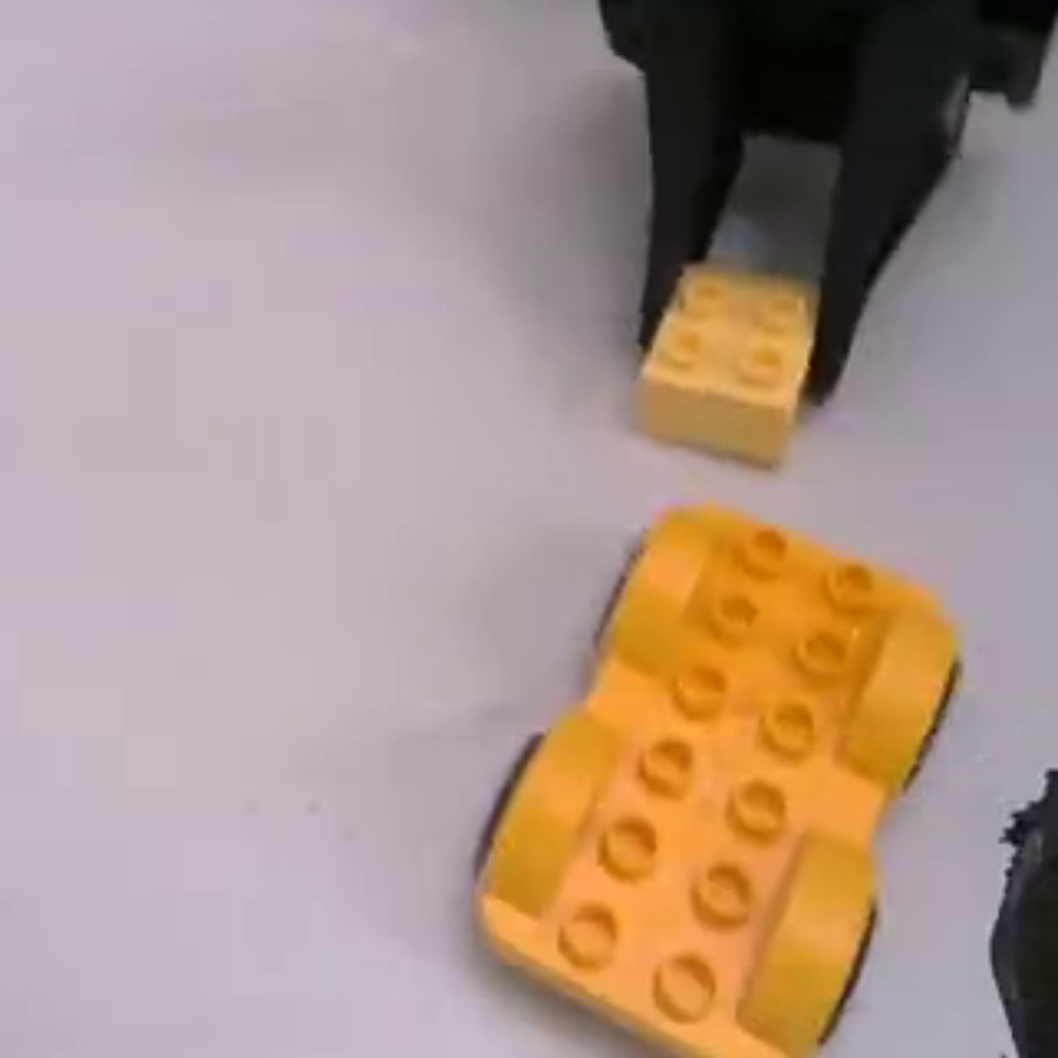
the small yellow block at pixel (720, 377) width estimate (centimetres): 3.2
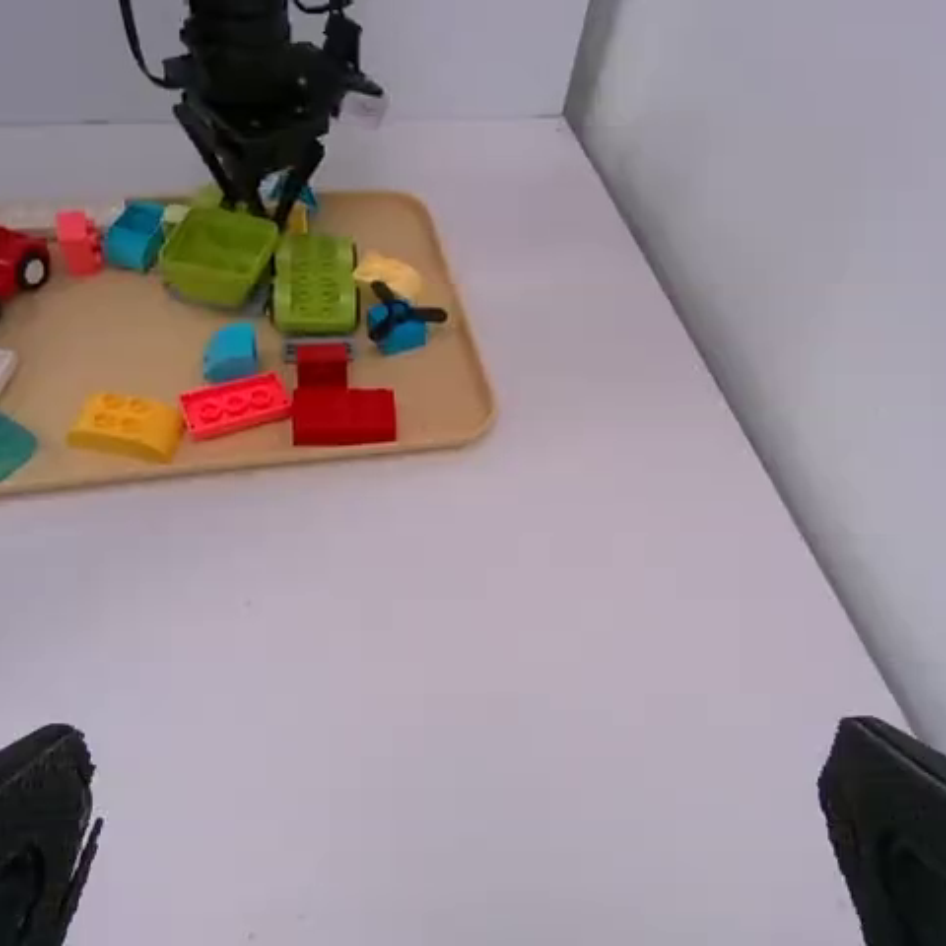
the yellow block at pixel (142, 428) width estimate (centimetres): 3.5
